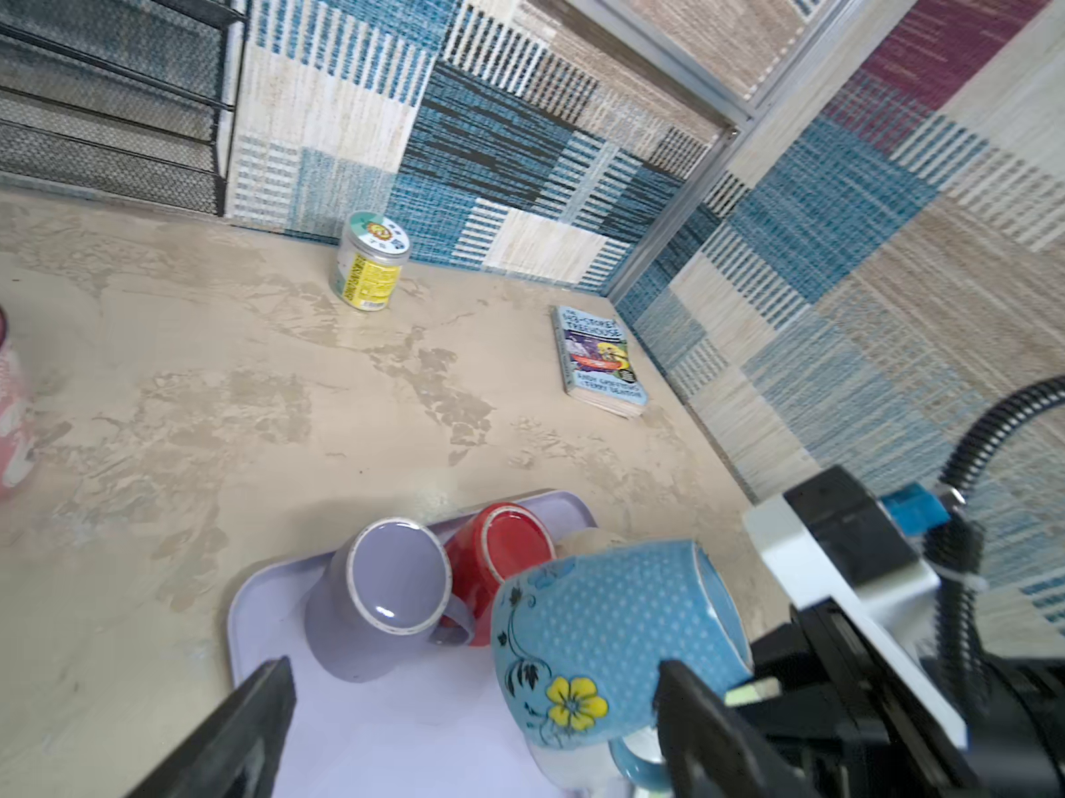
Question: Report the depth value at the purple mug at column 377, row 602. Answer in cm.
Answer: Roughly 28.3 cm

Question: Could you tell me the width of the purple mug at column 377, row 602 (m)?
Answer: Roughly 0.110 m

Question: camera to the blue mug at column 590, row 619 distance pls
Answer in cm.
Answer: Roughly 20.3 cm

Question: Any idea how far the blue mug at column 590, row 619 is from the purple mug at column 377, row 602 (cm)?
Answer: Roughly 14.2 cm

